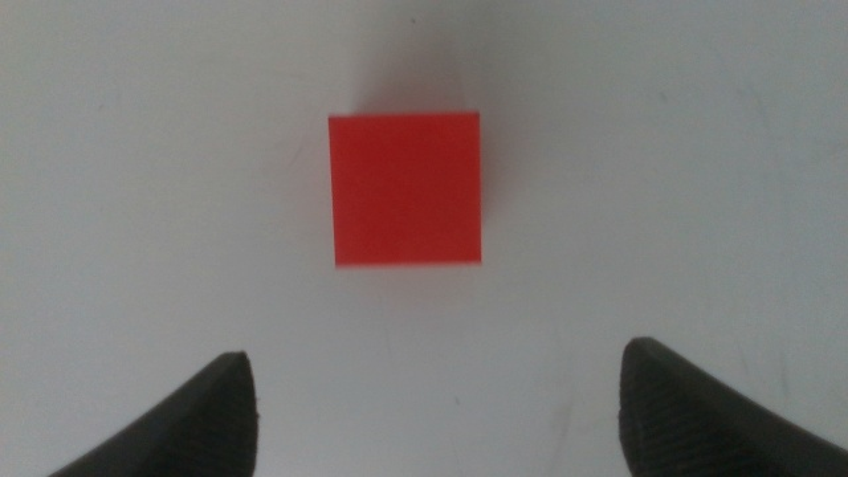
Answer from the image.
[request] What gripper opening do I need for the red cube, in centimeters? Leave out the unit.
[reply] 4.7
